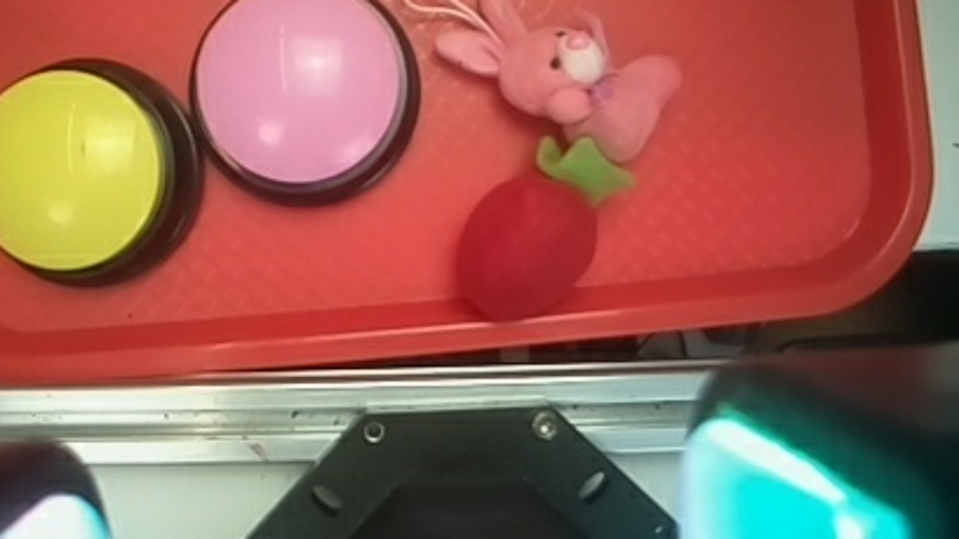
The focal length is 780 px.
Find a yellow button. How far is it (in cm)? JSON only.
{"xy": [69, 170], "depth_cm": 26.7}
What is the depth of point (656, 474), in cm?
29.3
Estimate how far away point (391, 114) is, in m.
0.28
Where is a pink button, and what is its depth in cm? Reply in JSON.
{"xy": [304, 88], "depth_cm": 26.9}
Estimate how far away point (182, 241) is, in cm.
29.9
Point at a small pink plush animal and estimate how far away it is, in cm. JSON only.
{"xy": [560, 71], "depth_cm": 27.2}
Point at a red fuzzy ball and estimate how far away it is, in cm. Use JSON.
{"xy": [530, 245], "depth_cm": 26.8}
